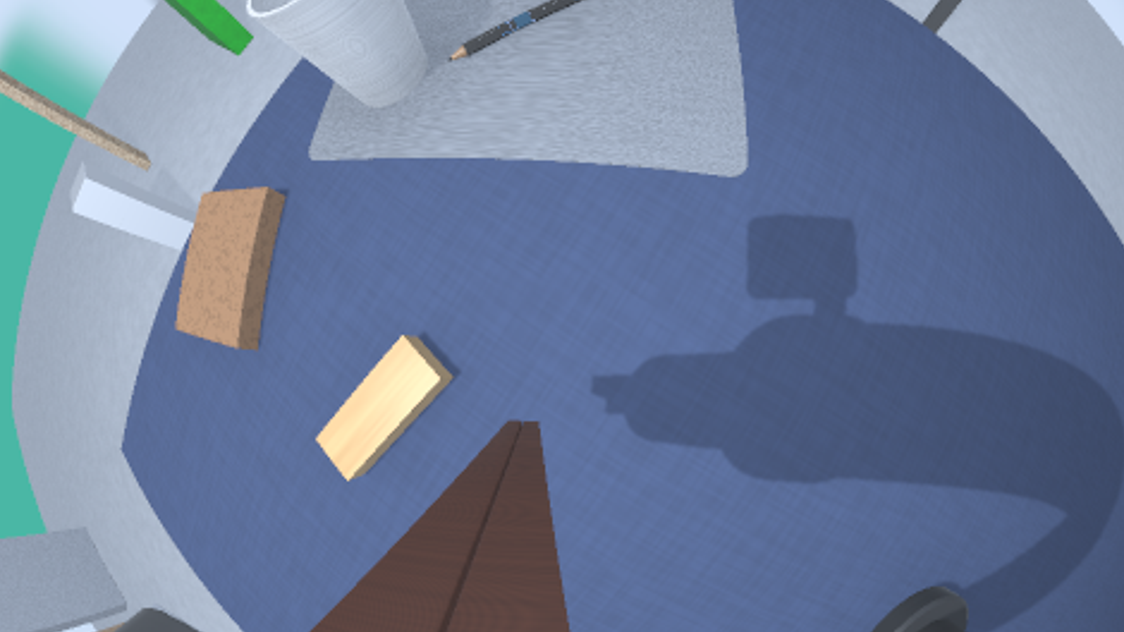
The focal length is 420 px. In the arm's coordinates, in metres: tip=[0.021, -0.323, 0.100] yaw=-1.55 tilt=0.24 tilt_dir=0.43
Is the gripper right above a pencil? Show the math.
Pencil: at (529, 17)
Going straight down, the gripper lands at: (553, 407)
Gap right in the picture ≈ -0.013 m
Gap up in the picture ≈ 0.240 m
Picture right, in the arm's axes = (cos(yaw), sin(yaw)) = (cos(-1.55), sin(-1.55)) = (0.021, -1.000)
Picture up, in the arm's axes = (-sin(yaw), cos(yaw)) = (1.000, 0.021)
Move = gap right × picture right + gap up × picture up = -0.013 × (0.021, -1.000) + 0.240 × (1.000, 0.021) = (0.240, 0.018) m
Target = tip + move = (0.021, -0.323) + (0.240, 0.018) = (0.261, -0.305) m
Distance to move = √(0.240² + 0.018²) = 0.241 m
Lined up (within 0.02 m)? 0.241 ≥ 0.02, so no
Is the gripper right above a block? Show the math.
Block: at (383, 405)
Going straight down, the gripper lands at: (553, 407)
Gap right in the picture ≈ -0.085 m
Gap up in the picture ≈ 0.000 m
Picture right, in the arm's axes = (cos(yaw), sin(yaw)) = (cos(-1.55), sin(-1.55)) = (0.021, -1.000)
Picture up, in the arm's axes = (-sin(yaw), cos(yaw)) = (1.000, 0.021)
Move = gap right × picture right + gap up × picture up = -0.085 × (0.021, -1.000) + 0.000 × (1.000, 0.021) = (-0.002, 0.085) m
Target = tip + move = (0.021, -0.323) + (-0.002, 0.085) = (0.019, -0.238) m
Distance to move = √((-0.002)² + 0.085²) = 0.085 m
Lined up (within 0.02 m)? 0.085 ≥ 0.02, so no
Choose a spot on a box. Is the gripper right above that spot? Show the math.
Box: at (230, 266)
Going straight down, the gripper lands at: (553, 407)
Gap right in the picture ≈ -0.216 m
Gap up in the picture ≈ 0.079 m
Picture right, in the arm's axes = (cos(yaw), sin(yaw)) = (cos(-1.55), sin(-1.55)) = (0.021, -1.000)
Picture up, in the arm's axes = (-sin(yaw), cos(yaw)) = (1.000, 0.021)
Move = gap right × picture right + gap up × picture up = -0.216 × (0.021, -1.000) + 0.079 × (1.000, 0.021) = (0.074, 0.218) m
Target = tip + move = (0.021, -0.323) + (0.074, 0.218) = (0.095, -0.105) m
Distance to move = √(0.074² + 0.218²) = 0.230 m
Lined up (within 0.02 m)? 0.230 ≥ 0.02, so no
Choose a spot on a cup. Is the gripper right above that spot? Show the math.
Cup: at (343, 10)
Going straight down, the gripper lands at: (553, 407)
Gap right in the picture ≈ -0.091 m
Gap up in the picture ≈ 0.187 m
Picture right, in the arm's axes = (cos(yaw), sin(yaw)) = (cos(-1.55), sin(-1.55)) = (0.021, -1.000)
Picture up, in the arm's axes = (-sin(yaw), cos(yaw)) = (1.000, 0.021)
Move = gap right × picture right + gap up × picture up = -0.091 × (0.021, -1.000) + 0.187 × (1.000, 0.021) = (0.185, 0.095) m
Target = tip + move = (0.021, -0.323) + (0.185, 0.095) = (0.206, -0.228) m
Distance to move = √(0.185² + 0.095²) = 0.208 m
Lined up (within 0.02 m)? 0.208 ≥ 0.02, so no
